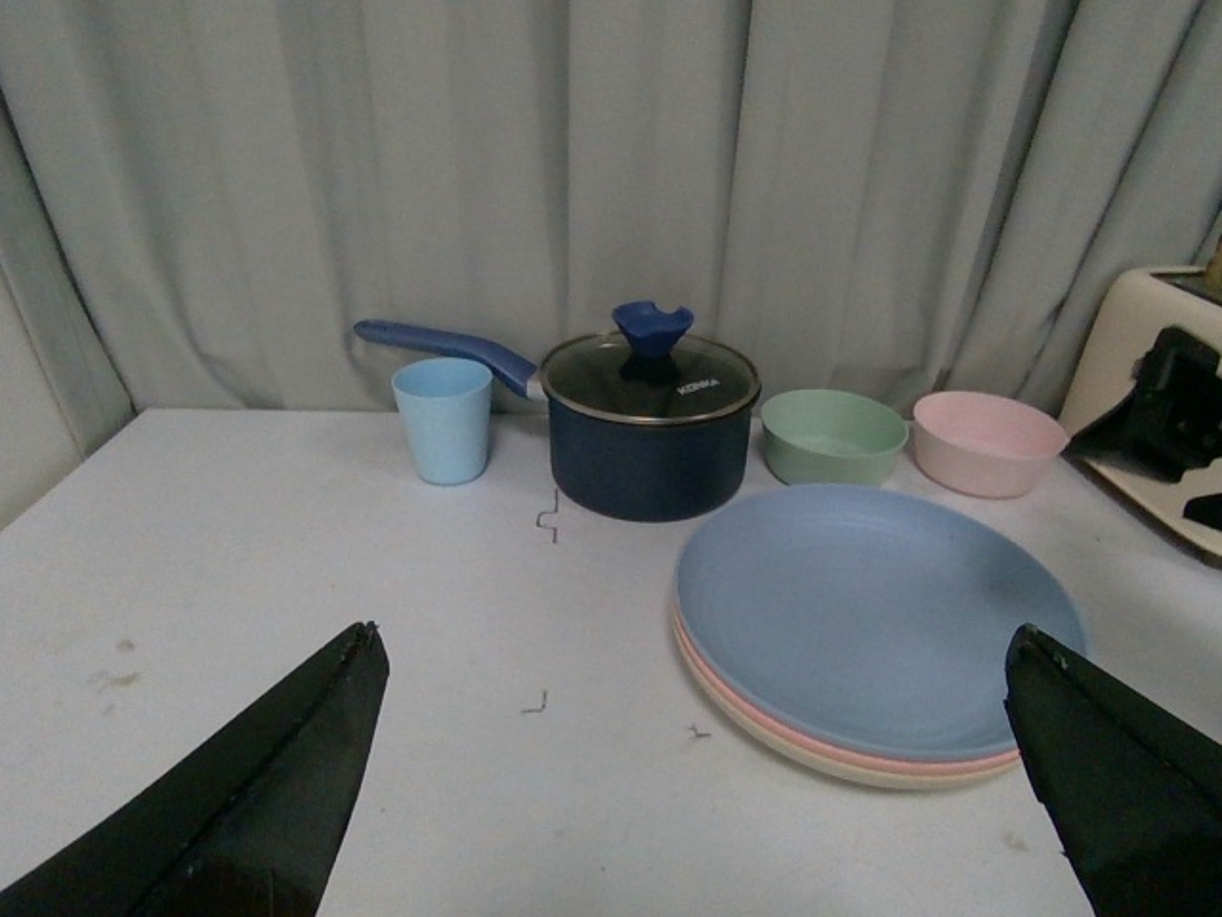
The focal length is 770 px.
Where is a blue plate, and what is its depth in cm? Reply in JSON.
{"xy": [869, 612], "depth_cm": 47.4}
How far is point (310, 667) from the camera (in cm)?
8.8
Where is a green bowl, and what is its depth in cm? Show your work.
Pixel: (835, 432)
Endpoints: (764, 436), (905, 439)
Apparent size = √((905 − 764)² + (439 − 436)²) = 141 px
Physical size ≈ 11.2 cm
Depth = focal length × physical size / apparent size = 770 × 11.2 / 141 = 61.2 cm
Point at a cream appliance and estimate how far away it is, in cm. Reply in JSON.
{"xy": [1146, 365], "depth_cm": 38.1}
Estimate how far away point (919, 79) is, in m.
0.55
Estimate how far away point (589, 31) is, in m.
0.51
